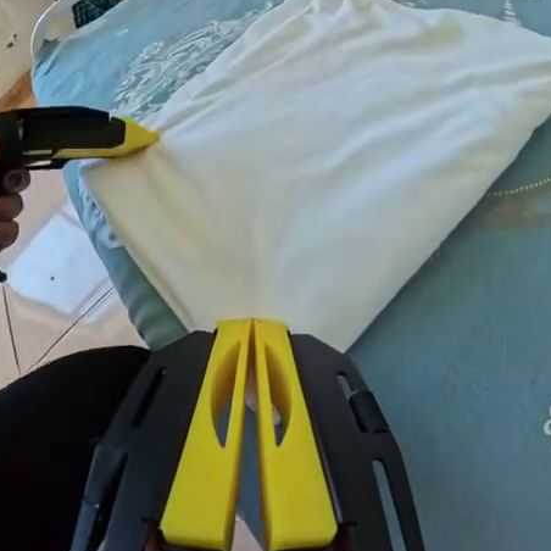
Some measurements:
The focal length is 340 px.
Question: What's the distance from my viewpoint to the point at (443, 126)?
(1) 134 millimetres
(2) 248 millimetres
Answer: (2)

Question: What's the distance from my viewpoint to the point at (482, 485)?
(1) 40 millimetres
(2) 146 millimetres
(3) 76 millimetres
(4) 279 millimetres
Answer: (2)

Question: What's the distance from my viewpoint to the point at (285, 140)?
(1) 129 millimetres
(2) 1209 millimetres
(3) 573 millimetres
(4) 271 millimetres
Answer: (4)

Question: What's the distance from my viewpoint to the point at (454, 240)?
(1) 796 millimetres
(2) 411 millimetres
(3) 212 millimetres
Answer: (3)

